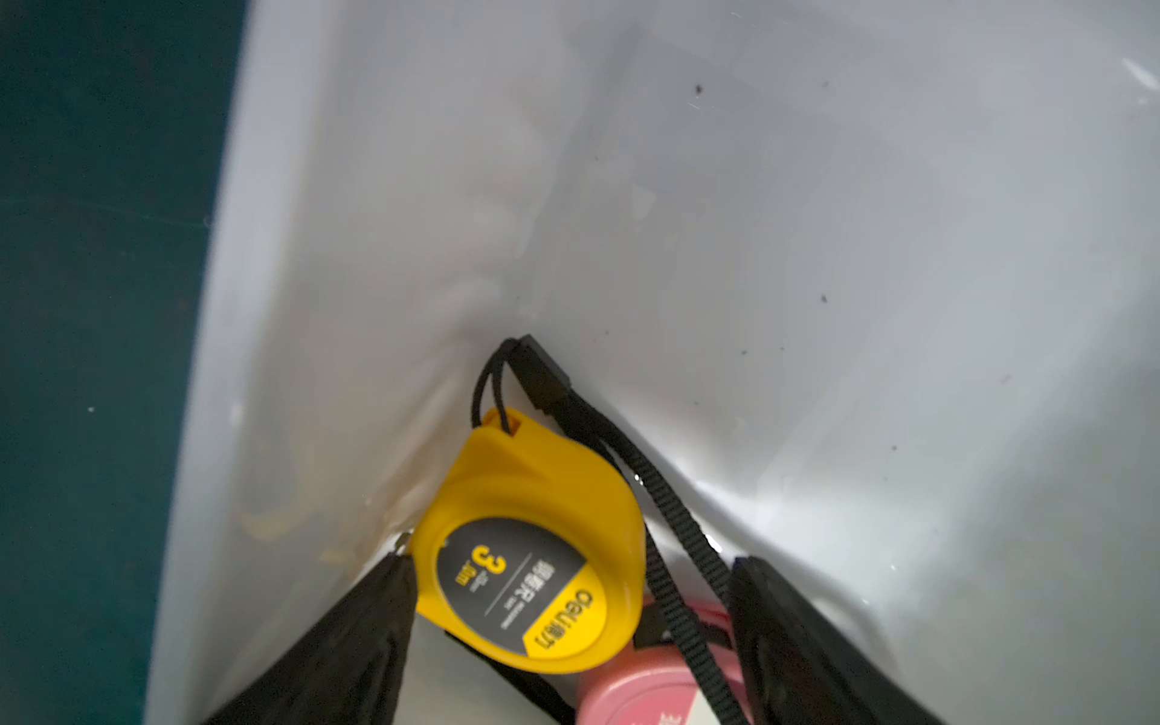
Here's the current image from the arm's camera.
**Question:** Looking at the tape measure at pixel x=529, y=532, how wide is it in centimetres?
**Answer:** Looks like 4.9 cm.

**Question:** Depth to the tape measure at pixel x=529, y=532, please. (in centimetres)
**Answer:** 8.3 cm or so.

